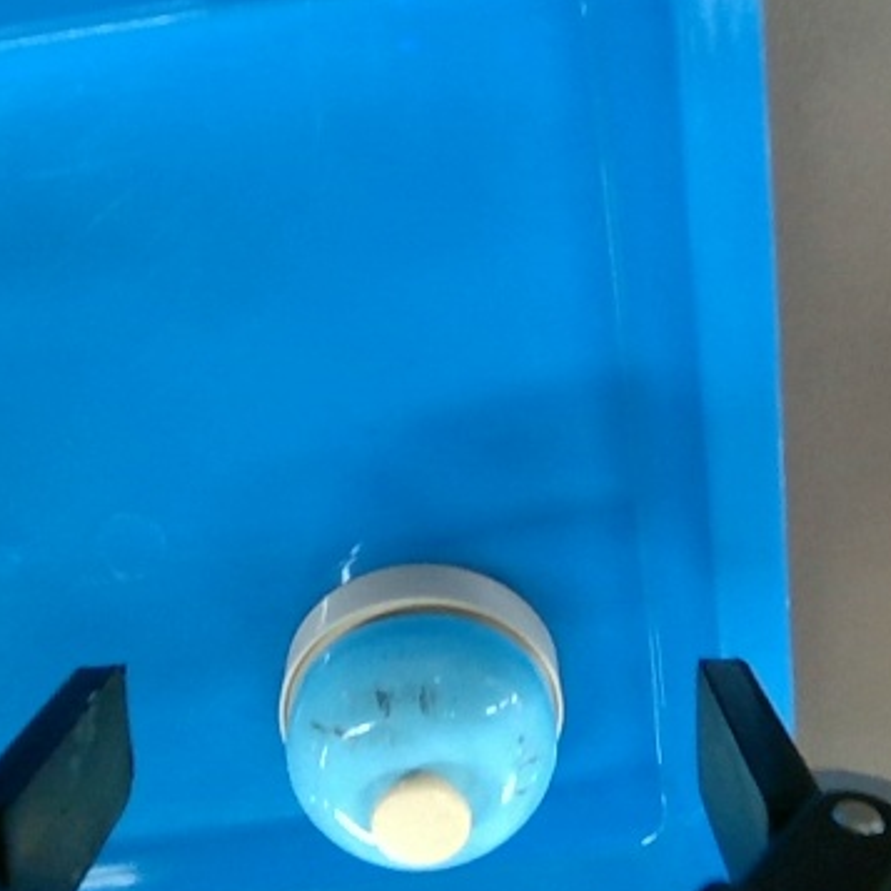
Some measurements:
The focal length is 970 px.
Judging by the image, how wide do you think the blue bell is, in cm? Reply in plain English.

The true width of the blue bell is 6.0 centimetres.

